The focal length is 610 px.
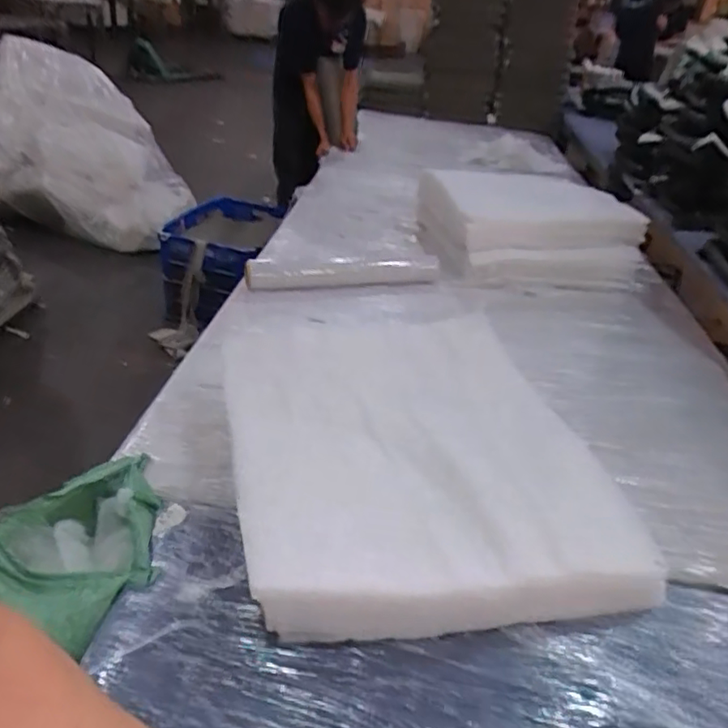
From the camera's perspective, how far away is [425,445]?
2.859 feet

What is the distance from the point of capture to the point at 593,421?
1163 millimetres

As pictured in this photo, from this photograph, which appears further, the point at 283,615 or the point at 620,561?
the point at 620,561

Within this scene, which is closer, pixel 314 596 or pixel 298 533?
pixel 314 596

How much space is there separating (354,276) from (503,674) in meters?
1.106

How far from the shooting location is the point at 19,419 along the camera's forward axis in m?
2.107

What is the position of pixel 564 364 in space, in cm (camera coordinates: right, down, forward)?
(43.9, 0.1, 132.7)

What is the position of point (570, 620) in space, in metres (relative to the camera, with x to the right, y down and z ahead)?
(0.253, 0.315, 0.746)

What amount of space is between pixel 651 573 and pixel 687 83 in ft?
6.445

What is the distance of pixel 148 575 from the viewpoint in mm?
748

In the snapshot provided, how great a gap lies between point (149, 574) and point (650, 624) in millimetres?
630

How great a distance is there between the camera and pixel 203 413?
104.5 centimetres

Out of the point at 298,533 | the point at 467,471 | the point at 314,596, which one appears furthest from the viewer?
the point at 467,471

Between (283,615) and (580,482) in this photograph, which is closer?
(283,615)

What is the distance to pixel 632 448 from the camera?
109.0 centimetres

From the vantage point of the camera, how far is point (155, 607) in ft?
2.334

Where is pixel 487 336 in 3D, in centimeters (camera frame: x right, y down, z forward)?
(23.3, -5.1, 114.6)

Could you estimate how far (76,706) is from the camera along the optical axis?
0.366m

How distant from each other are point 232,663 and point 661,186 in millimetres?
1808

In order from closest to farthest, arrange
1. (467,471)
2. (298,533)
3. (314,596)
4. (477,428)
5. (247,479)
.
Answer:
(314,596) → (298,533) → (247,479) → (467,471) → (477,428)

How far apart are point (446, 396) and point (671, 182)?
4.182 ft

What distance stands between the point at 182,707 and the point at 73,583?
21.1cm

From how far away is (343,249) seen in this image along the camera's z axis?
5.933 feet
